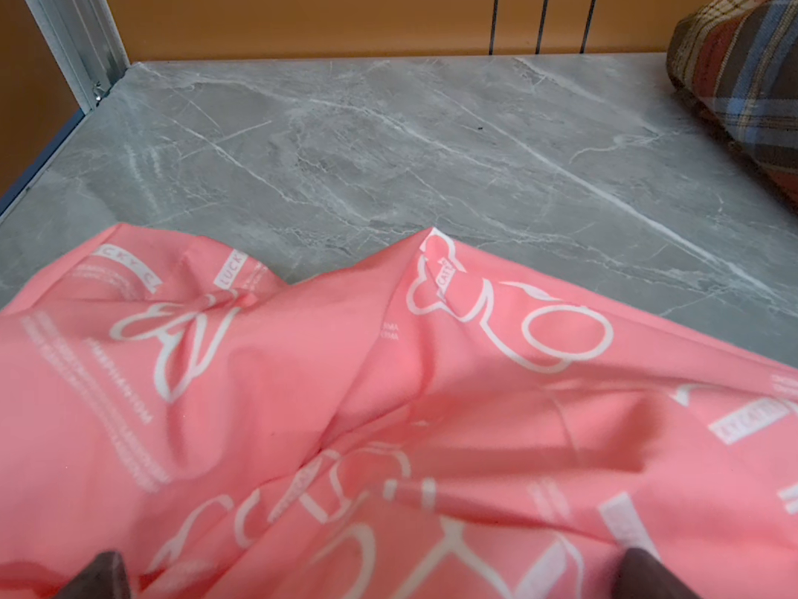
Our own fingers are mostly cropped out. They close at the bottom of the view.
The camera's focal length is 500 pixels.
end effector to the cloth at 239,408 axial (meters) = 0.033
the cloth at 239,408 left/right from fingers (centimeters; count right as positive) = -3.2
